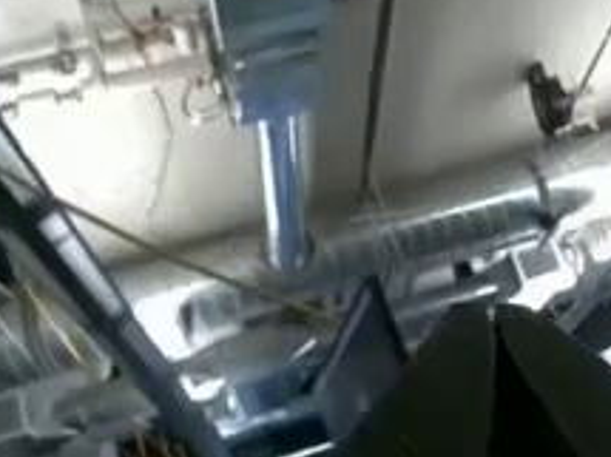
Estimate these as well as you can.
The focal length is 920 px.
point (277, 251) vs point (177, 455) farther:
point (177, 455)
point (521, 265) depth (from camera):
18.9ft
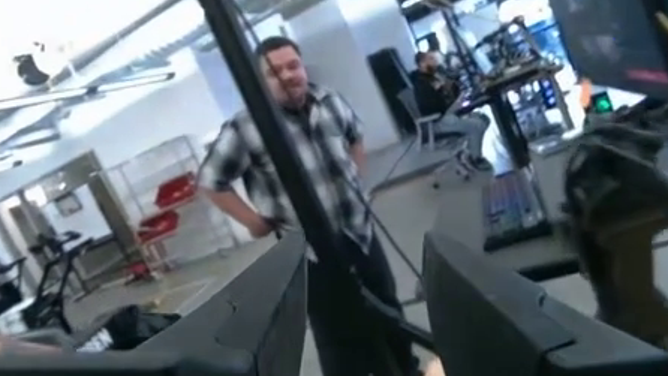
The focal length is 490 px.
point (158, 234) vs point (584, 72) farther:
point (158, 234)
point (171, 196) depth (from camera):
19.0ft
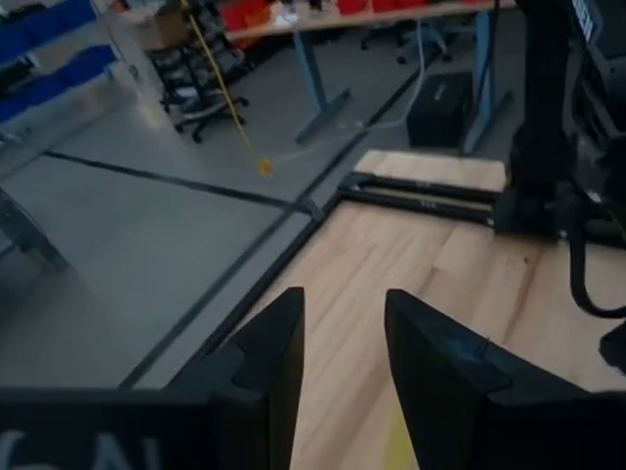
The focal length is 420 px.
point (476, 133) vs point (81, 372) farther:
point (476, 133)
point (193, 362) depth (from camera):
2.2ft
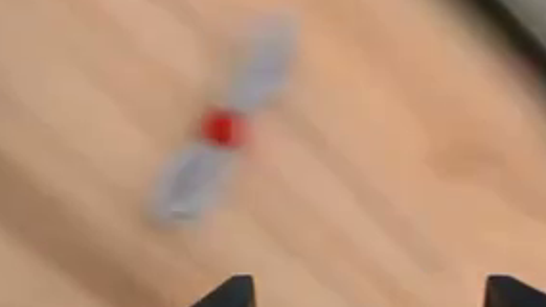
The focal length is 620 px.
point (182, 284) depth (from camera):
1.0ft
